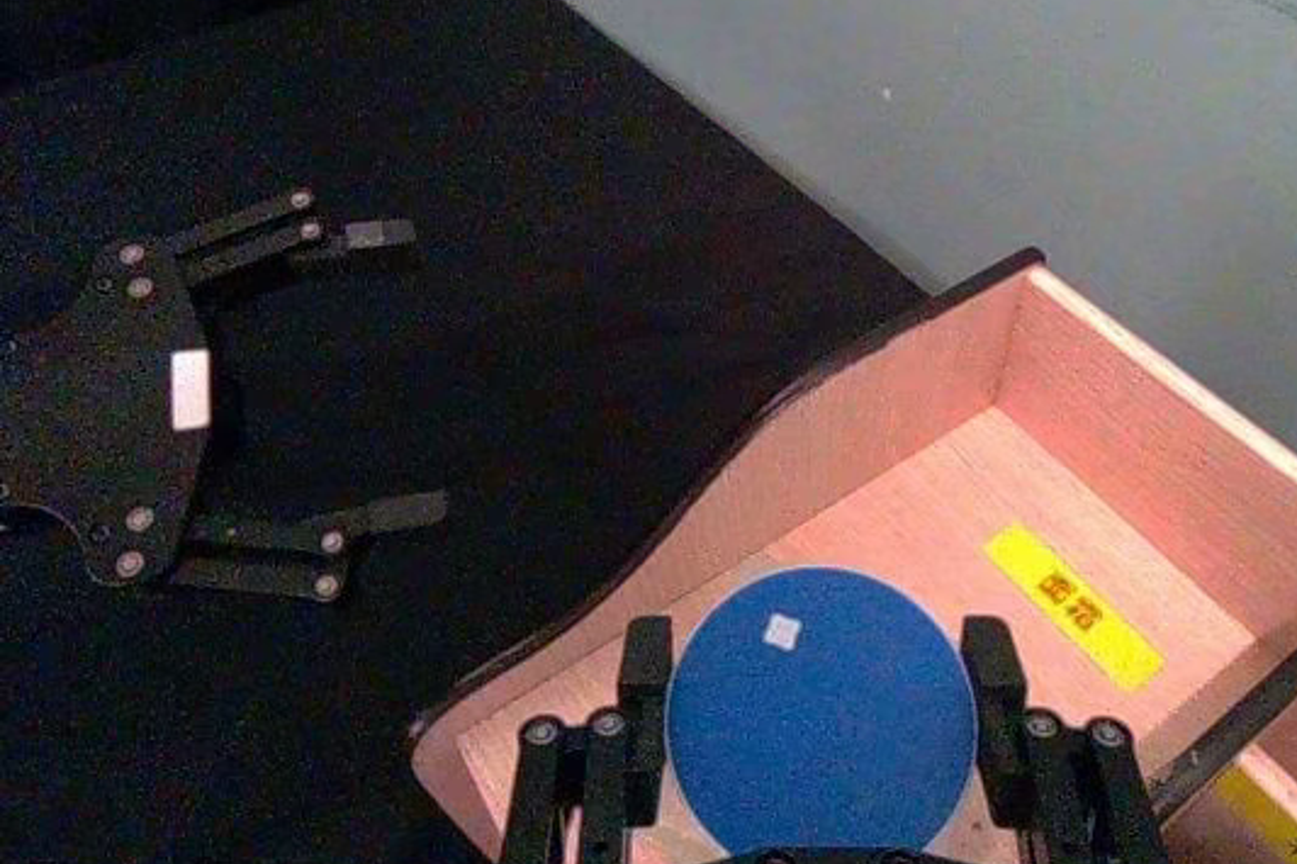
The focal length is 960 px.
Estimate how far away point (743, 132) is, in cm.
53.2
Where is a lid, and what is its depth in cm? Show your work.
Location: (821, 702)
Edge pixels: (670, 714), (971, 702)
Apparent size = √((971 − 670)² + (714 − 702)²) = 301 px
Real size ≈ 4.8 cm
Depth = focal length × real size / apparent size = 960 × 4.8 / 301 = 15.3 cm
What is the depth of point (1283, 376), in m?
0.310
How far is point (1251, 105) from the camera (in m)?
0.274
